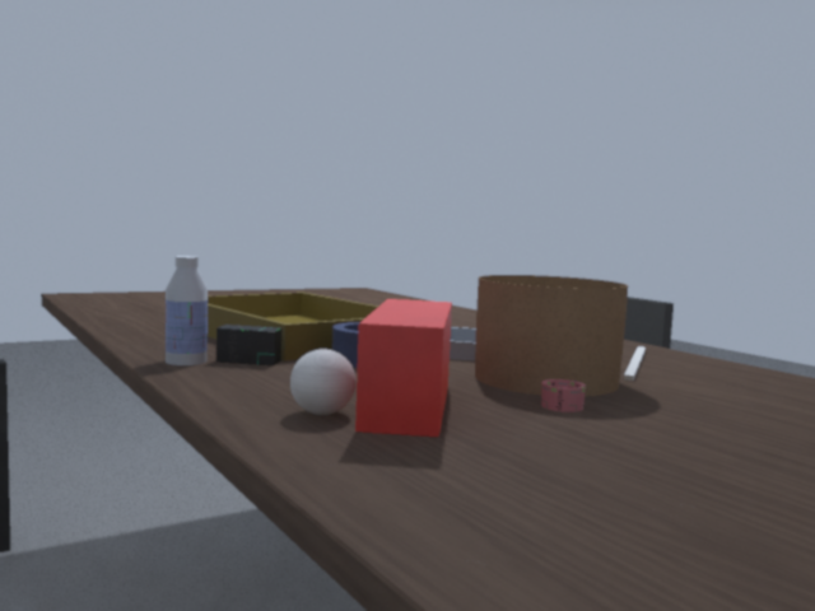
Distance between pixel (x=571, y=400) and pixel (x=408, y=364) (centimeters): 22.0 cm
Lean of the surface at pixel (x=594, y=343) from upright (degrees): 1°
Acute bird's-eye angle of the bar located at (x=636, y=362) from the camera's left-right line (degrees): 69°
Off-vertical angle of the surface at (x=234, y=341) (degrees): 0°
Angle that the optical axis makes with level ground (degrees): 7°
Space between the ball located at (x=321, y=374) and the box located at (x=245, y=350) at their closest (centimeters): 21.5 cm
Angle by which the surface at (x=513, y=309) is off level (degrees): 90°
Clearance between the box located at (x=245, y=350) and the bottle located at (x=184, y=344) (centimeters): 1.3 cm
